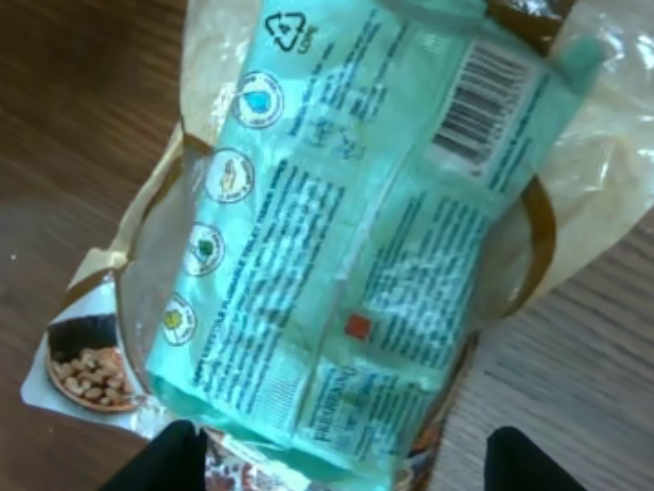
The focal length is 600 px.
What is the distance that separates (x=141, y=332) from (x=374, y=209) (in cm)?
9.5

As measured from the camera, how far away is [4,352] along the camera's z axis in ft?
0.994

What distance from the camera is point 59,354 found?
0.210m

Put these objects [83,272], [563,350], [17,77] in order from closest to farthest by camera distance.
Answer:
1. [563,350]
2. [83,272]
3. [17,77]

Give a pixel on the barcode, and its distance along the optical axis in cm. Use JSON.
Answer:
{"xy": [486, 103], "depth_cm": 12.6}

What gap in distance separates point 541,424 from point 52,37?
221 mm

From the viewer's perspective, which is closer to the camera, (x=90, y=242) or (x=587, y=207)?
(x=587, y=207)

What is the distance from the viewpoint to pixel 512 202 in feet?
0.426

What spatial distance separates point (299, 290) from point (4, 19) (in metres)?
0.183

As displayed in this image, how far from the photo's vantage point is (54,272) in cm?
26.7

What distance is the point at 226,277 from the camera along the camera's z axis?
14.5 centimetres

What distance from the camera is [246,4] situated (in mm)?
154

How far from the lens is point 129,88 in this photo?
21.8cm

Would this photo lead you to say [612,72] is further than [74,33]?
No

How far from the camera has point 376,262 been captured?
0.454 feet

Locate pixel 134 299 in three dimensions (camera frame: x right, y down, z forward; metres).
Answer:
(-0.061, 0.017, 0.193)

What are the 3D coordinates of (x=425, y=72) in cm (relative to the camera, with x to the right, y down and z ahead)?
(2.2, -3.8, 12.8)

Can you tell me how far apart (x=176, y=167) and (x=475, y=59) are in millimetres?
93
